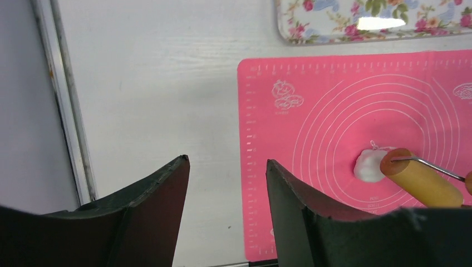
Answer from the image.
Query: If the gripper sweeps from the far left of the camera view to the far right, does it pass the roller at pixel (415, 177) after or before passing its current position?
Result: after
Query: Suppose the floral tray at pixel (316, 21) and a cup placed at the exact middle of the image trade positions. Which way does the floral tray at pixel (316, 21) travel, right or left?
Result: left
